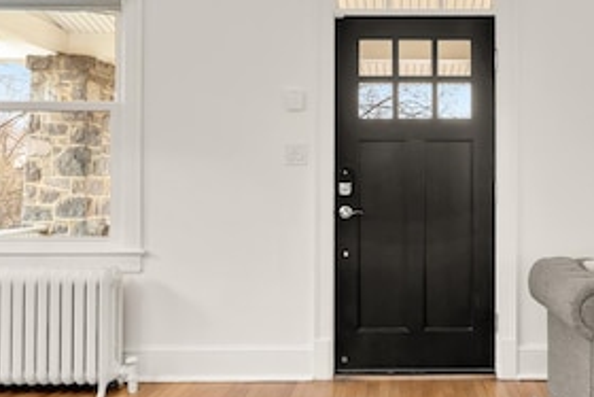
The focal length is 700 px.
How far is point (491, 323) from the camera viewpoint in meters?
3.82

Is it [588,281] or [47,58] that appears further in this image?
[47,58]

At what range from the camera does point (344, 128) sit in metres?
3.92

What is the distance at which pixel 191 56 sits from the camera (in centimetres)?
398

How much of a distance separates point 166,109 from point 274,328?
1341 mm

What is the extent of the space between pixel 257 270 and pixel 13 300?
123 centimetres

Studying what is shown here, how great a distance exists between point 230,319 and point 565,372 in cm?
185

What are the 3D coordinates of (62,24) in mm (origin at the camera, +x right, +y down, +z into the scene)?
(-1292, -981, 4169)

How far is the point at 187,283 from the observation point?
13.1 ft

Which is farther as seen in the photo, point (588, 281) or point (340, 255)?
point (340, 255)

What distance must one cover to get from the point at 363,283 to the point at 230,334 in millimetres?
784

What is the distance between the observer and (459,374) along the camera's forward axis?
3.84 meters

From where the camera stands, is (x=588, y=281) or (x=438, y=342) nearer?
(x=588, y=281)

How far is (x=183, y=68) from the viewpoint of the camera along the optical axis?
399 cm

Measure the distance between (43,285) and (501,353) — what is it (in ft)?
7.97

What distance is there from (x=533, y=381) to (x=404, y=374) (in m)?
0.71

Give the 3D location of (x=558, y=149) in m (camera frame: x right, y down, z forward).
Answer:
(1.44, -0.27, 3.70)

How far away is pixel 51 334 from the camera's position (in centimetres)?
381

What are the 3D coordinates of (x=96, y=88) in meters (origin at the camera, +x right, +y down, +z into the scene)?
(-1.10, -0.62, 4.14)

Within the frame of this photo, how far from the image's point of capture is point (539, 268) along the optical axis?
3.27 meters

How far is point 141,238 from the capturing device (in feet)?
13.2
